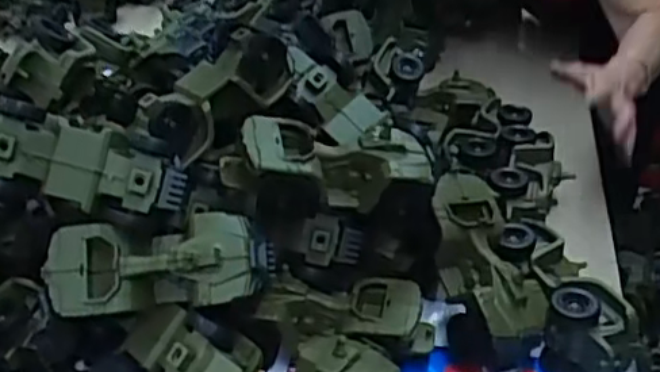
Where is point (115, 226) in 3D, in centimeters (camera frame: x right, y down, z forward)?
(-18.3, 3.5, 69.7)

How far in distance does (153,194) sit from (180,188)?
2.5cm

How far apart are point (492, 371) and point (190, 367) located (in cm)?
28.0

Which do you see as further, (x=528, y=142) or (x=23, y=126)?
(x=528, y=142)

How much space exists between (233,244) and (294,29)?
34.0 cm

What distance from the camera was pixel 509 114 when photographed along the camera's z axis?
1032 millimetres

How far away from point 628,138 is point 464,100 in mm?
263

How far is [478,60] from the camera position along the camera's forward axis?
4.559ft

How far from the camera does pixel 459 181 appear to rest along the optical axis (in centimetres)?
79.3

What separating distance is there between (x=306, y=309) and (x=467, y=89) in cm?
47.7

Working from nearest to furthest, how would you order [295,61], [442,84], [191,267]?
[191,267]
[295,61]
[442,84]

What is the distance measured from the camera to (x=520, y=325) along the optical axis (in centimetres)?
72.1

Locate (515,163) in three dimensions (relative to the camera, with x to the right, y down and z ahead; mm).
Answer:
(212, -26, 933)

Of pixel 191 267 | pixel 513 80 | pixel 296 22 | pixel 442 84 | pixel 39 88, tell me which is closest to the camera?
pixel 191 267

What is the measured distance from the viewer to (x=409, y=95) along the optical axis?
3.412 feet

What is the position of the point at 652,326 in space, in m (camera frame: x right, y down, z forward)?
(0.485, 0.212, 1.221)

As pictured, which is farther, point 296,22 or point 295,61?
point 296,22

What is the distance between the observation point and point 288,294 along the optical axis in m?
0.74

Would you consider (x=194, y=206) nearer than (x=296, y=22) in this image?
Yes

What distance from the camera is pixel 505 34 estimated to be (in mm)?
1396

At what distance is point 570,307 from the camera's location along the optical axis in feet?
2.36

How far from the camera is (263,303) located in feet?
2.43

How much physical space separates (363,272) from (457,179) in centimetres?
13.0
